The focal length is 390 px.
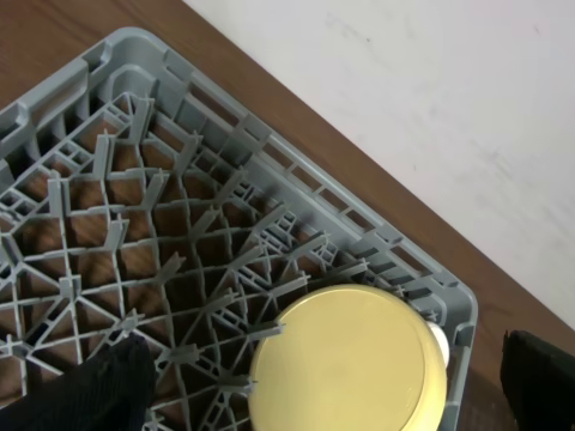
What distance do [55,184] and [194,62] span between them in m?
0.249

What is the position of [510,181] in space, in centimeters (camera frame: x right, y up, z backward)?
(31.3, 4.8, -51.8)

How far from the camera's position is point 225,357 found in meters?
0.396

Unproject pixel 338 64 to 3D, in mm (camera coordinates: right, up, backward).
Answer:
(68, 200, -509)

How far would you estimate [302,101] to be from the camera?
22.86 inches

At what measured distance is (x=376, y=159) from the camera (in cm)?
60.1

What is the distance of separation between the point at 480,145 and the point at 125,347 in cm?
52.0

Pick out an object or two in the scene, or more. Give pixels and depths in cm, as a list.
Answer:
- dishwasher rack [116,240]: 37.9 cm

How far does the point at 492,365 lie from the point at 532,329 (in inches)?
5.34

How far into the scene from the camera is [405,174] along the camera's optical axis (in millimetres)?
595

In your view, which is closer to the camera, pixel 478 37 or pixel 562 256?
pixel 478 37

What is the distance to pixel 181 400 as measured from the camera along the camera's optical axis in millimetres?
362

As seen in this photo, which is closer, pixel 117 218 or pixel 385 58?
pixel 117 218

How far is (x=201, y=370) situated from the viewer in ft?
1.241

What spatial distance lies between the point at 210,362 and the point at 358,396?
150 mm

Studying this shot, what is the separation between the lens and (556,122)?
0.432 meters

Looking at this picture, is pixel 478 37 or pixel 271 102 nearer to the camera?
pixel 478 37

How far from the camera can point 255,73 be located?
55.9 centimetres
